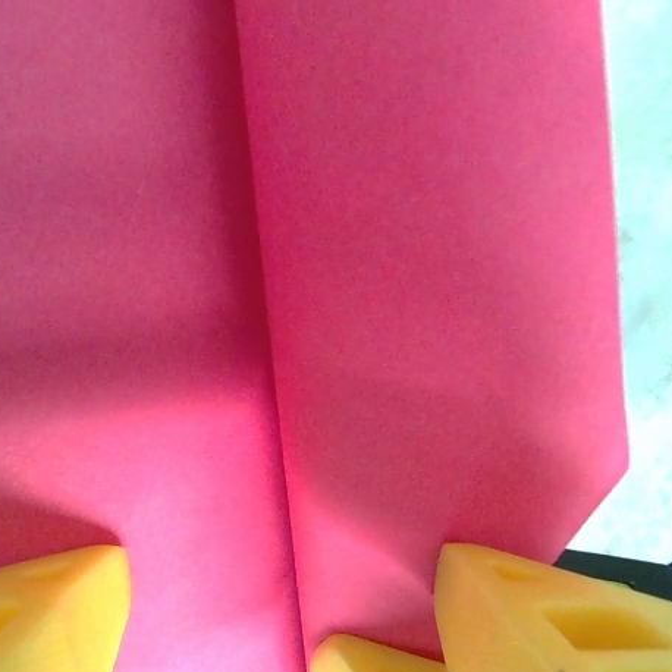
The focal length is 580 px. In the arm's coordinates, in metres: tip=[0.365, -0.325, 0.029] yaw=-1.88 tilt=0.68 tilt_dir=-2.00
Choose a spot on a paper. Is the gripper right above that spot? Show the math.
Paper: pixel (109, 294)
Spot straight below the gripper: (248, 536)
Error right in the picture ≈ -0.015 m
Error up in the picture ≈ 0.047 m
Picture right, in the arm's axes = (cos(yaw), sin(yaw)) = (cos(-1.88), sin(-1.88)) = (-0.304, -0.953)
Picture up, in the arm's axes = (-sin(yaw), cos(yaw)) = (0.953, -0.304)
Move = error right × picture right + error up × picture up = -0.015 × (-0.304, -0.953) + 0.047 × (0.953, -0.304) = (0.049, 0.000) m
Target = tip + move = (0.365, -0.325) + (0.049, 0.000) = (0.414, -0.325) m
Distance to move = √(0.049² + 0.000²) = 0.049 m
Lined up (within 0.02 m)? 0.049 ≥ 0.02, so no
